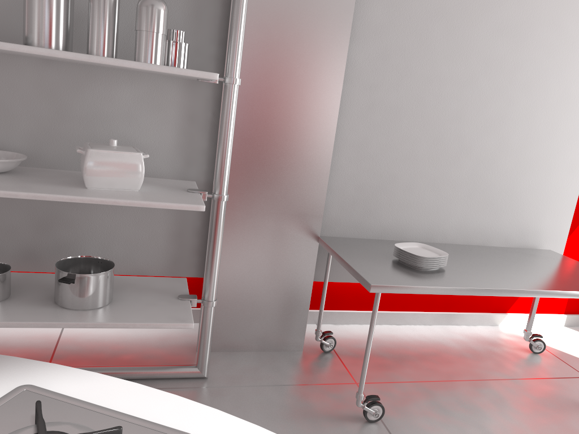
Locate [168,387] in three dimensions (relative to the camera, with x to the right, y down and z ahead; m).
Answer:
(-0.56, 0.80, 2.34)

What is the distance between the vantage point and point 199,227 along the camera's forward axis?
2599 millimetres

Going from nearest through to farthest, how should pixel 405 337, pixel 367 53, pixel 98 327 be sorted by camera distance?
1. pixel 98 327
2. pixel 367 53
3. pixel 405 337

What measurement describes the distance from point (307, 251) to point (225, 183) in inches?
27.6

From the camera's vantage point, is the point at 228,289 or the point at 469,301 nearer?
the point at 228,289

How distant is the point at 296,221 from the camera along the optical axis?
8.69 feet

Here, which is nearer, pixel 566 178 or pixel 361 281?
pixel 361 281

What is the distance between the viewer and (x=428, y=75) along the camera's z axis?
2.71 m

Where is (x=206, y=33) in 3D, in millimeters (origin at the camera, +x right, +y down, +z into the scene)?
(-392, -869, 2375)

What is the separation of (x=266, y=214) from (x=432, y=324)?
5.26ft

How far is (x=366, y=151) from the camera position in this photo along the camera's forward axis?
273 centimetres

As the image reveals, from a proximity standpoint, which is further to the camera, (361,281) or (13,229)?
(13,229)

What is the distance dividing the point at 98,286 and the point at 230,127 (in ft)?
2.86

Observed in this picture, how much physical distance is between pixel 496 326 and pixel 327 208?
1757 millimetres

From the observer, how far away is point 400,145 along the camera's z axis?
277 centimetres

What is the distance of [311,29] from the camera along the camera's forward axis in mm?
2426

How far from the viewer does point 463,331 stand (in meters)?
3.43

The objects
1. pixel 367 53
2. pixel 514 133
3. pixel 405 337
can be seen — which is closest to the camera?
pixel 367 53

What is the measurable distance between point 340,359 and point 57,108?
1947mm

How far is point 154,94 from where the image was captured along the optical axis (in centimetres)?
238

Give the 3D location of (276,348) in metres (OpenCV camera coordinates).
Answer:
(-0.07, 0.74, 2.81)

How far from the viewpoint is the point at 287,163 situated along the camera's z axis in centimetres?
256

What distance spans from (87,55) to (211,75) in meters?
0.43
